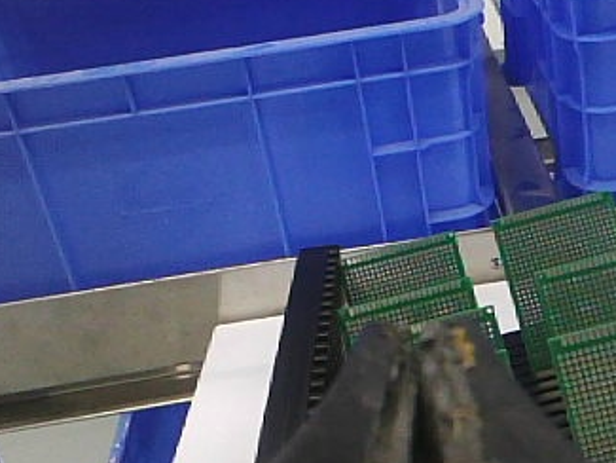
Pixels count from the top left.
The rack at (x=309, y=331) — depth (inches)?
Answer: It's roughly 16.1 inches from the lens.
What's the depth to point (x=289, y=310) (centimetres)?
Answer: Approximately 42.9 centimetres.
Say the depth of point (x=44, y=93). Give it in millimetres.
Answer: Its depth is about 552 millimetres.
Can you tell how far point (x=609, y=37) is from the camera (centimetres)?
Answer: The camera is 52.6 centimetres from point (x=609, y=37).
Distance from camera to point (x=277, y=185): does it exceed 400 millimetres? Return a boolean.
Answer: true
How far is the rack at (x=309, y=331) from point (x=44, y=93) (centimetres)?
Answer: Straight line: 24.1 centimetres.
